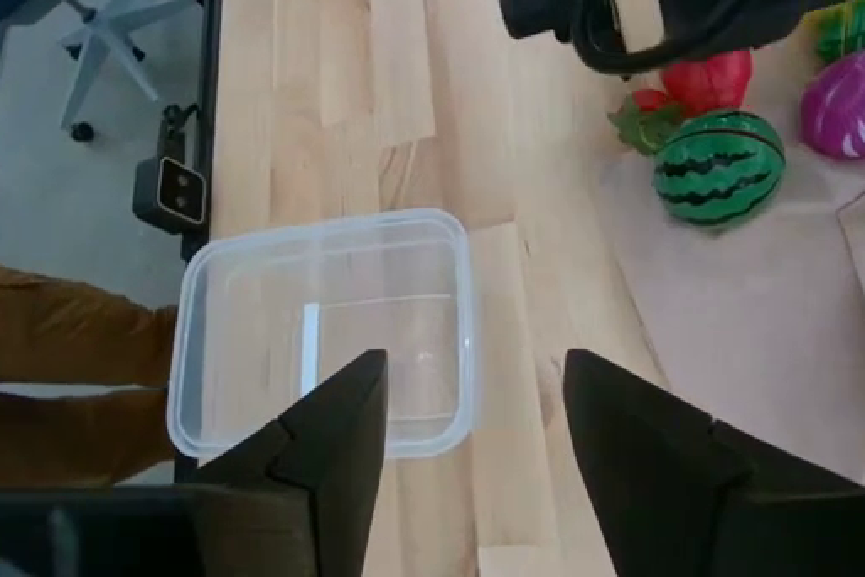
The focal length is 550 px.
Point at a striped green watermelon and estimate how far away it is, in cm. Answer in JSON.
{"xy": [719, 162], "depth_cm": 26.6}
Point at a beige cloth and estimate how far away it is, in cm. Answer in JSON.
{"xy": [810, 307], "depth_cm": 28.4}
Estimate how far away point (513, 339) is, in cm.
33.4
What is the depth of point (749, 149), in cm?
26.4
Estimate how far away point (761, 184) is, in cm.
26.9
